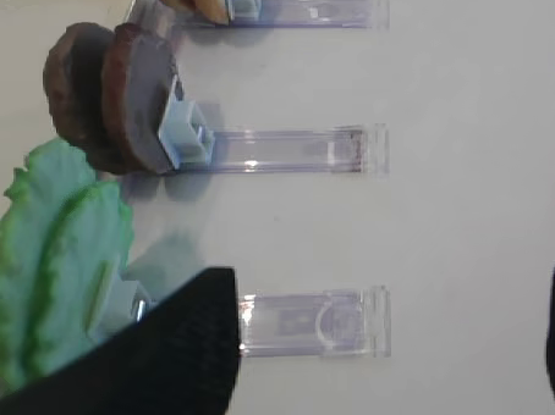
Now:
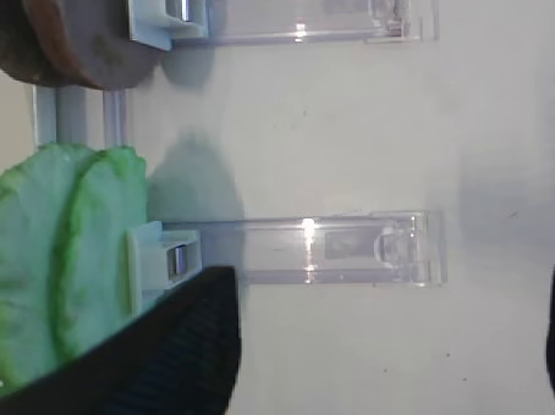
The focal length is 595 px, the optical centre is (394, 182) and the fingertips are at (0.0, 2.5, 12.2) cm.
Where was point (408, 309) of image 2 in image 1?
[351, 381]
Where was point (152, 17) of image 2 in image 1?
[177, 126]
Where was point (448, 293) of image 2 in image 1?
[392, 365]
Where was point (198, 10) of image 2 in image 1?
[208, 143]
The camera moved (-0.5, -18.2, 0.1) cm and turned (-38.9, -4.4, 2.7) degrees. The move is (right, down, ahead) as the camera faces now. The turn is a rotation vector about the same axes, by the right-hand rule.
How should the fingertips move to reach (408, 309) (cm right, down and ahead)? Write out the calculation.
Same point in image 1: (351, 381)
Lens distortion: small
With the camera's turn undone = (351, 381) rotated by (38.9, 4.4, -2.7) degrees = (398, -39)
Disparity in y = -39 - 309 = -348 px
Pixels from centre = -39 - 182 = -221 px
Depth = (focal length * move down - pixels from centre * move ahead) / disparity = (595 * (-18.2) - (-221) * 0.1) / (-348) = (-10829 - (-22.1)) / (-348) = -10806.9 / (-348) = 31.1 cm
Right of the camera = (x - centre x) * depth / focal length = (408 - 394) * 31.1 / 595 = 0.7 cm
Down from the camera = (y - centre y) * depth / focal length = (309 - 182) * 31.1 / 595 = 6.6 cm
From the fingertips = (right, down, depth) - fingertips = (0.7, 6.6, 31.1) - (0.0, 2.5, 12.2) = (0.7, 4.1, 18.9) cm
If I closed now, would that point be between the fingertips? no
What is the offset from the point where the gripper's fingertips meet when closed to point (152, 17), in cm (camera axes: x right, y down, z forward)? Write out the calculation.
Same point in image 1: (177, 126)
Lens distortion: small
With the camera's turn undone = (177, 126) rotated by (38.9, 4.4, -2.7) degrees = (144, -371)
Disparity in y = -371 - 17 = -388 px
Pixels from centre = -371 - 182 = -553 px
Depth = (focal length * move down - pixels from centre * move ahead) / disparity = (595 * (-18.2) - (-553) * 0.1) / (-388) = (-10829 - (-55.3)) / (-388) = -10773.7 / (-388) = 27.8 cm
Right of the camera = (x - centre x) * depth / focal length = (152 - 394) * 27.8 / 595 = -11.3 cm
Down from the camera = (y - centre y) * depth / focal length = (17 - 182) * 27.8 / 595 = -7.7 cm
From the fingertips = (right, down, depth) - fingertips = (-11.3, -7.7, 27.8) - (0.0, 2.5, 12.2) = (-11.3, -10.2, 15.6) cm
If I closed now, would that point be between the fingertips? no
